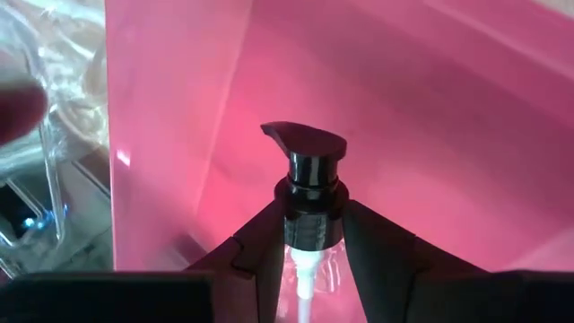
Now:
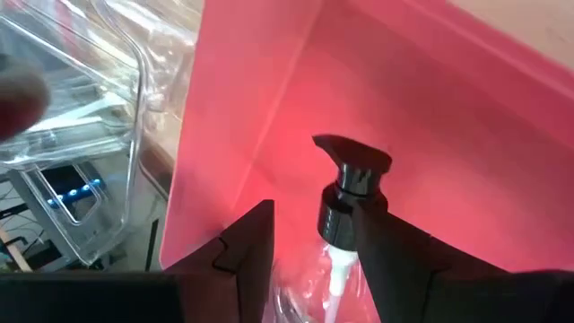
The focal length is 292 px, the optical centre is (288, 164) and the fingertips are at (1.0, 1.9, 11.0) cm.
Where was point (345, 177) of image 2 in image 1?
[297, 168]
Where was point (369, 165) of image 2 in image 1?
[321, 151]
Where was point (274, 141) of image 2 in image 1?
[230, 136]
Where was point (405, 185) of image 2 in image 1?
[370, 173]
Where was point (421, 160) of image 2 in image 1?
[385, 145]
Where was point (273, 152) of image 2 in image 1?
[230, 147]
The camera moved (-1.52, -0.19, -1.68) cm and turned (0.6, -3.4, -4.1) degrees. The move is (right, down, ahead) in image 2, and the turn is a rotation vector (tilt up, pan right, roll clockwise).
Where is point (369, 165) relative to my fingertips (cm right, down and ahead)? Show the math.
In image 1: (321, 151)
Lens distortion: small
Without the rotation = (321, 151) rotated by (-0.6, 3.4, 4.1) degrees = (339, 157)
Parallax in x = 339 - 369 = -30 px
Pixels from centre = 339 - 288 = 51 px
Depth = (focal length * move right - pixels from centre * move ahead) / parallax = (292 * (-1.52) - 51 * (-1.68)) / (-30) = (-443.84 - (-85.68)) / (-30) = -358.16 / (-30) = 11.9 cm
Right of the camera = (x - centre x) * depth / focal length = (369 - 288) * 11.9 / 292 = 3.3 cm
Down from the camera = (y - centre y) * depth / focal length = (165 - 164) * 11.9 / 292 = 0.0 cm
From the fingertips = (right, down, depth) - fingertips = (3.3, 0.0, 11.9) - (1.0, 1.9, 11.0) = (2.3, -1.9, 0.9) cm
Would the fingertips close on that exact spot? no
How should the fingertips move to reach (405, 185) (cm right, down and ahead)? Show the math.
In image 1: (370, 173)
Lens distortion: small
Without the rotation = (370, 173) rotated by (-0.6, 3.4, 4.1) degrees = (388, 183)
Parallax in x = 388 - 405 = -17 px
Pixels from centre = 388 - 288 = 100 px
Depth = (focal length * move right - pixels from centre * move ahead) / parallax = (292 * (-1.52) - 100 * (-1.68)) / (-17) = (-443.84 - (-168)) / (-17) = -275.84 / (-17) = 16.2 cm
Right of the camera = (x - centre x) * depth / focal length = (405 - 288) * 16.2 / 292 = 6.5 cm
Down from the camera = (y - centre y) * depth / focal length = (185 - 164) * 16.2 / 292 = 1.2 cm
From the fingertips = (right, down, depth) - fingertips = (6.5, 1.2, 16.2) - (1.0, 1.9, 11.0) = (5.5, -0.7, 5.2) cm
Would the fingertips close on that exact spot? no
